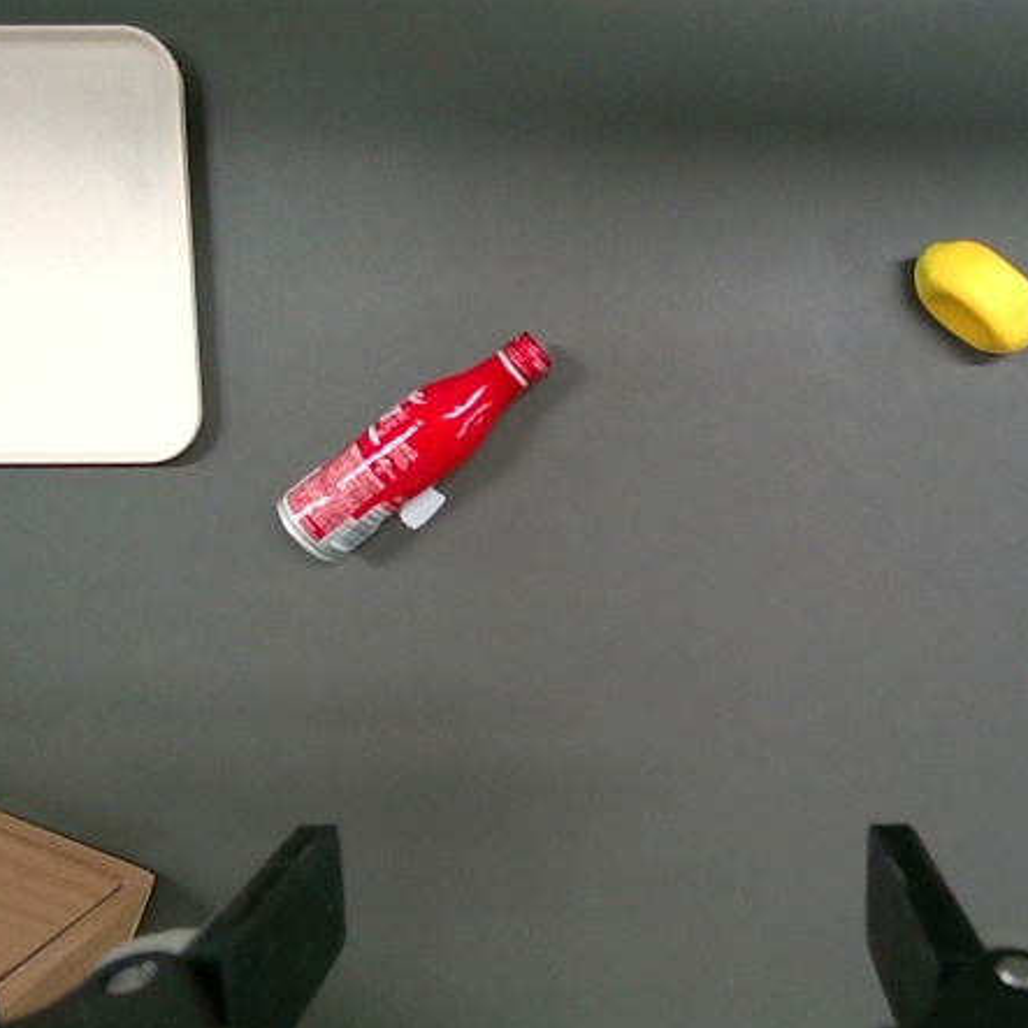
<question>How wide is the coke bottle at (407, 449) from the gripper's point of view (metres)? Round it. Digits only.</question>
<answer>0.05</answer>
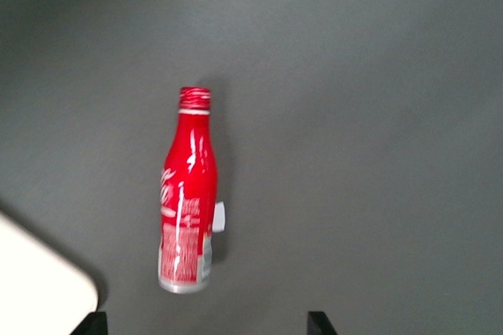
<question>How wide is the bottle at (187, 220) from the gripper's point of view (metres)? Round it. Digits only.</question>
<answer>0.05</answer>
